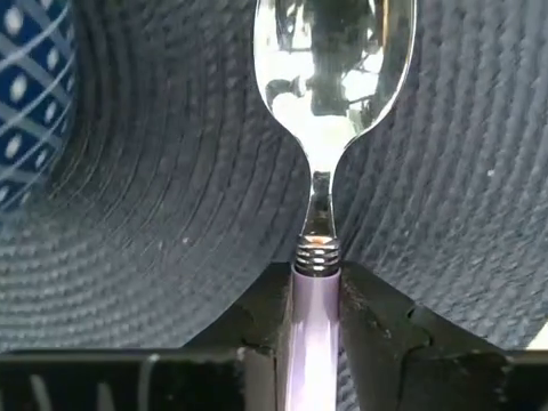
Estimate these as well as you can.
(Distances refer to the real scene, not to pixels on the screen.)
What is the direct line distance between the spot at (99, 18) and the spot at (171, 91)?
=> About 2.6 centimeters
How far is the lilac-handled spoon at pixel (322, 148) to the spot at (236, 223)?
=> About 3.7 centimeters
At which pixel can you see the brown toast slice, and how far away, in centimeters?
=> No brown toast slice visible
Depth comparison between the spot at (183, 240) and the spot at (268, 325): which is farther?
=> The spot at (183, 240)
